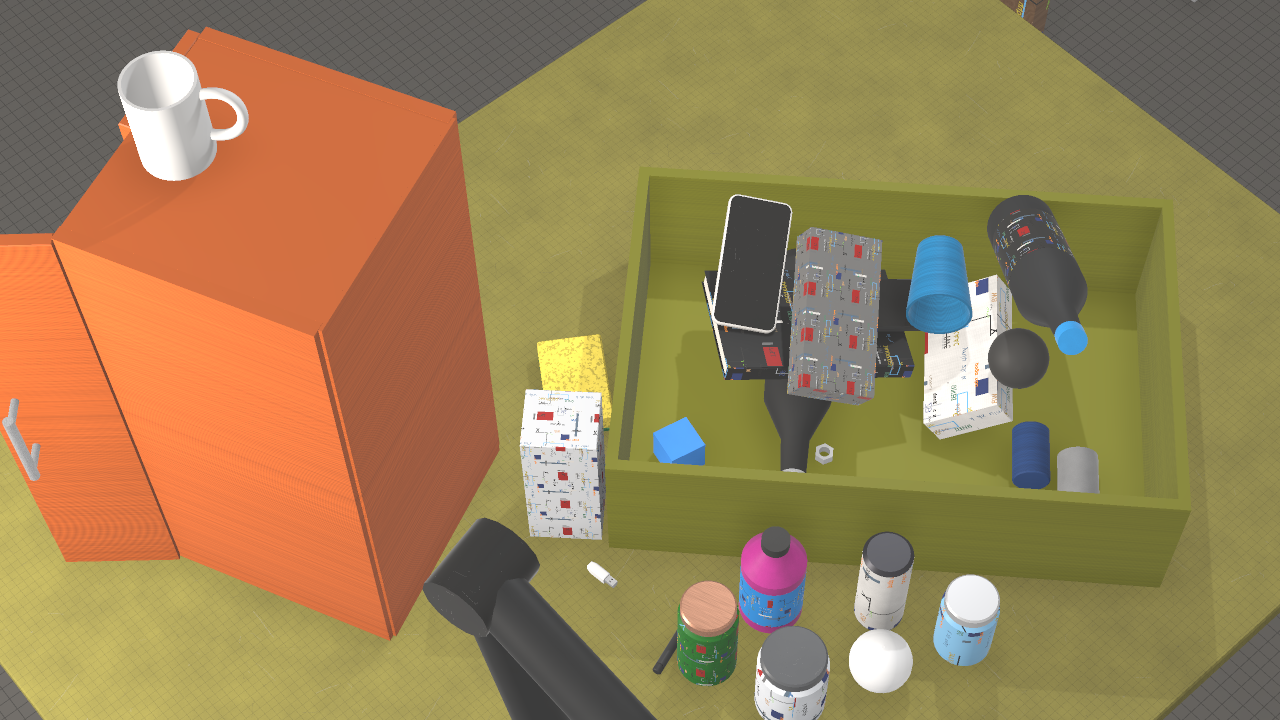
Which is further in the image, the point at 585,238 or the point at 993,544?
the point at 585,238

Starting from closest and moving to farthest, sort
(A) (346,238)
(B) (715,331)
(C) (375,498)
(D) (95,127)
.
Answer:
(A) (346,238) → (C) (375,498) → (B) (715,331) → (D) (95,127)

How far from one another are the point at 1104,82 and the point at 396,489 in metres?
1.122

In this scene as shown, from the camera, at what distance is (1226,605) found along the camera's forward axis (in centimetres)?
230.7

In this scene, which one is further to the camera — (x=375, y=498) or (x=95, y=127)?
(x=95, y=127)

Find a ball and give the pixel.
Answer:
(880, 661)

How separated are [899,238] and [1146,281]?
11.29 inches

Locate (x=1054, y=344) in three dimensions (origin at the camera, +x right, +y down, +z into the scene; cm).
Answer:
(48.3, -1.8, 249.2)

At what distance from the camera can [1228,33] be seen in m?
3.991

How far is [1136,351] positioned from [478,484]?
777mm

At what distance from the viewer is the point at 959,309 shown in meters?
2.404

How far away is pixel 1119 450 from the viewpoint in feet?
7.913

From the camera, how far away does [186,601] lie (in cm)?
232.6

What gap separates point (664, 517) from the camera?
2288 millimetres

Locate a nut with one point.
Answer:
[824,449]

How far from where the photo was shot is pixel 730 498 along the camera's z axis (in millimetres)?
2242

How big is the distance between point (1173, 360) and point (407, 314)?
0.836 metres

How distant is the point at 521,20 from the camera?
4.032 meters

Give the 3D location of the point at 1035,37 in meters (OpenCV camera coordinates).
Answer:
(0.510, -0.416, 2.758)
